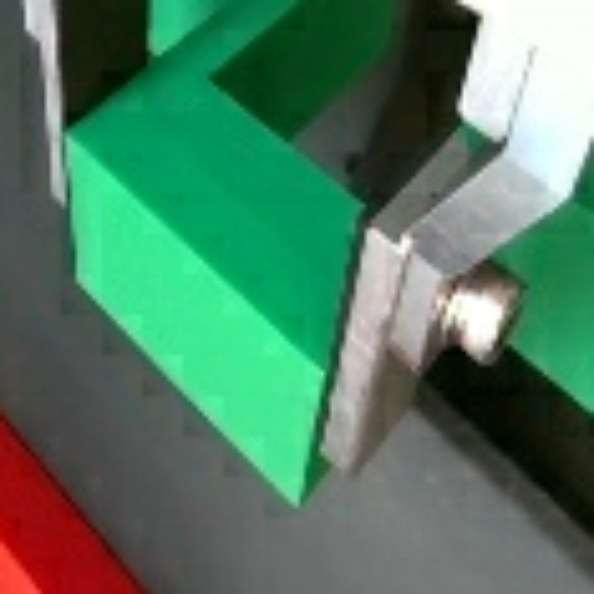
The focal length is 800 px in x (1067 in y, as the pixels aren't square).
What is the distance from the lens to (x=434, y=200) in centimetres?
12.0

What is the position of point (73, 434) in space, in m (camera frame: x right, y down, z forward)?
(-0.097, 0.044, 0.336)

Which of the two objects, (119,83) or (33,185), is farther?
(33,185)

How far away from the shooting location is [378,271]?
0.119m

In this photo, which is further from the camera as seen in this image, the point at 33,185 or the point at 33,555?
the point at 33,185

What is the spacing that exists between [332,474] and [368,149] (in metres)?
0.086

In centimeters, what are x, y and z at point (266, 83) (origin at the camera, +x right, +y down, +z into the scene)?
(-0.8, -3.7, 19.6)

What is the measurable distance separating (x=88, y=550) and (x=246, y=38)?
0.624 ft

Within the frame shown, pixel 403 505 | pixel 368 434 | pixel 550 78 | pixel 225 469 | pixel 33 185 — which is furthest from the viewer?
pixel 33 185

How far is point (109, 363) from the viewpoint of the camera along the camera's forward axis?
1.085ft

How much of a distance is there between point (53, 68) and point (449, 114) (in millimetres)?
153

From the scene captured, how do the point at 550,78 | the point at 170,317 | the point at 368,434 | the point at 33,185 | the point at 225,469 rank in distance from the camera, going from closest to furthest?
the point at 550,78 → the point at 368,434 → the point at 170,317 → the point at 225,469 → the point at 33,185

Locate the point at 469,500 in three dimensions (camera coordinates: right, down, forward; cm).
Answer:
(5.7, 5.1, 27.2)

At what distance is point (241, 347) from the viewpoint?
0.147m

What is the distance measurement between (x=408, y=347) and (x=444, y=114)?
0.165 m

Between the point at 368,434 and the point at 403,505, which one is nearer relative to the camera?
the point at 368,434

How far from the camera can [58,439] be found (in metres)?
0.339

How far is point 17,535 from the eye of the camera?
0.953 ft

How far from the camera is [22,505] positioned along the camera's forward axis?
12.14 inches

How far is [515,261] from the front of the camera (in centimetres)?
18.2

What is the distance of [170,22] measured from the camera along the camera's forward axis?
8.91 inches

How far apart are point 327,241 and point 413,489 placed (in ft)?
0.468

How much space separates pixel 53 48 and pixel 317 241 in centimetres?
5.7
